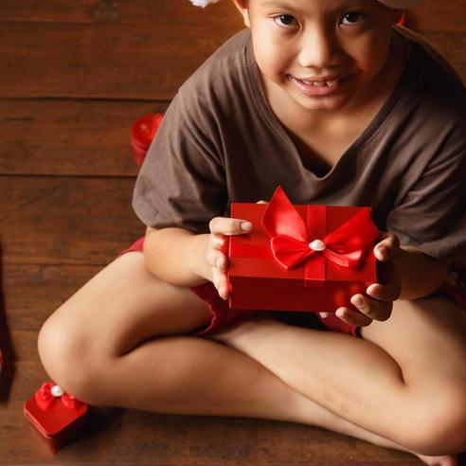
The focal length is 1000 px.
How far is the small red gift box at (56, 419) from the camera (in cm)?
122.5
